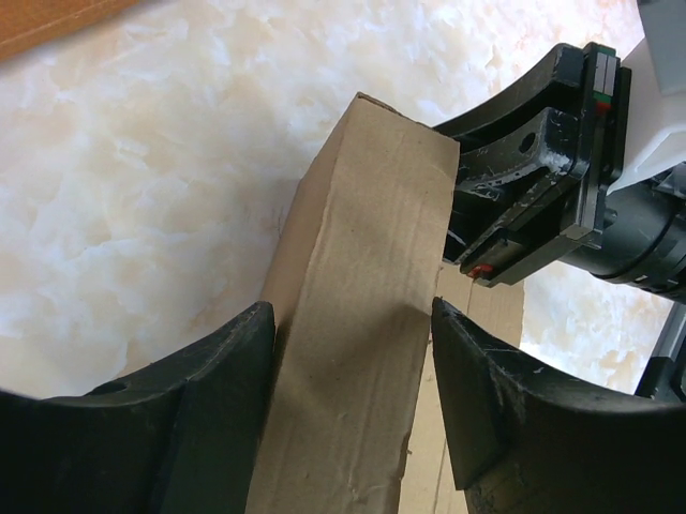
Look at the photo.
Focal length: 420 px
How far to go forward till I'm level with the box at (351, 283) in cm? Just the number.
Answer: 0.7
